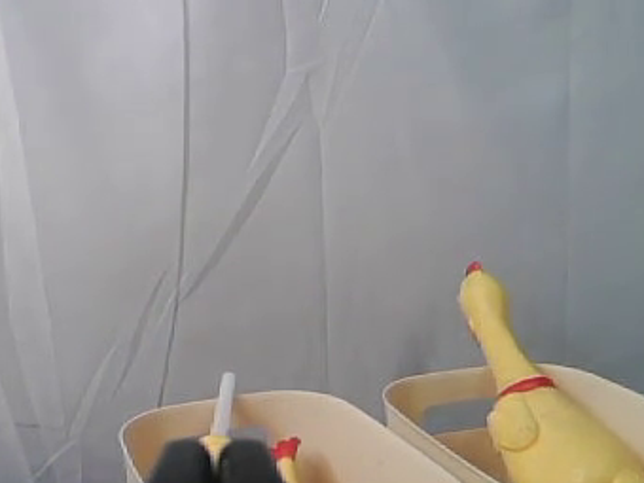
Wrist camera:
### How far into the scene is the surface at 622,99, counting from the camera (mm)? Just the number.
916

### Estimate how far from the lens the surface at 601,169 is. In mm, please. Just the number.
928

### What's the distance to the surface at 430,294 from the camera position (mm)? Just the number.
902

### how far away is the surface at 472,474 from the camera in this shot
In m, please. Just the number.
0.594

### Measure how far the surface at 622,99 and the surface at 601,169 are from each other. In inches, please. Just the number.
2.6

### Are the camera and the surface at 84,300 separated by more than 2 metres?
no

